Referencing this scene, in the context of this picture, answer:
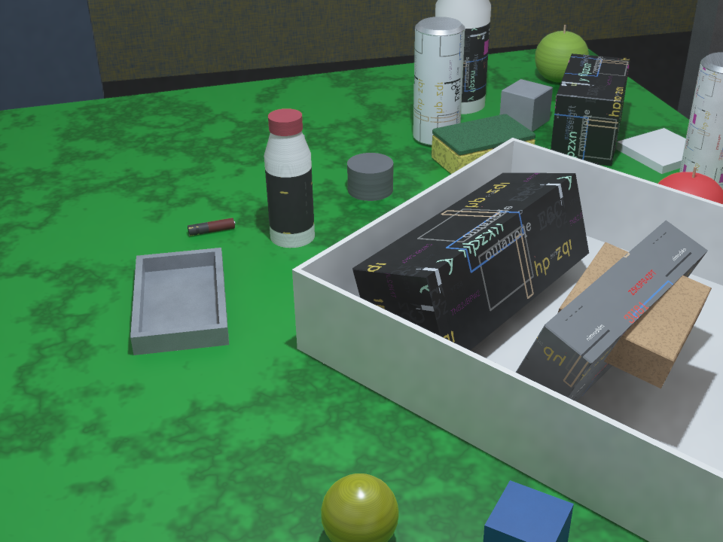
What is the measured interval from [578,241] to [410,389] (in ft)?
0.734

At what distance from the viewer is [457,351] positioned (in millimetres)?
616

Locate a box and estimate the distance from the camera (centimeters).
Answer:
(480,257), 69.5 centimeters

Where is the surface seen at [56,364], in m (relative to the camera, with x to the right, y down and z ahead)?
(-0.239, 0.073, 0.728)

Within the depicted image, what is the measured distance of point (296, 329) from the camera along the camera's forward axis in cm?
73.0

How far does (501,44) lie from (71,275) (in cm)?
336.1

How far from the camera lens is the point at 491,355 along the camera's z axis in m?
0.725

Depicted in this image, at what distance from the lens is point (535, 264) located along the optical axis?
74.9 cm

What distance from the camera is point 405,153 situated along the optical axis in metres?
1.033

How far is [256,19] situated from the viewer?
3673 millimetres

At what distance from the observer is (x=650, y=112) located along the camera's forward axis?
44.02 inches

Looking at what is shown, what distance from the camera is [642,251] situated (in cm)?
67.0

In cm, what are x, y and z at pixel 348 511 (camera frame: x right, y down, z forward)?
(-0.8, 14.0, 54.4)

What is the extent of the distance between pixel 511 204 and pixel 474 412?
0.195 metres

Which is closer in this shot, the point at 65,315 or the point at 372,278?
the point at 372,278

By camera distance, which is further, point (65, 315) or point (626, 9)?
point (626, 9)

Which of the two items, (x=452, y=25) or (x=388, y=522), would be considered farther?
(x=452, y=25)

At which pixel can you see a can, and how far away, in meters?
[437,75], 0.996 meters

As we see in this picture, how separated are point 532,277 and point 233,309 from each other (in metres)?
0.250
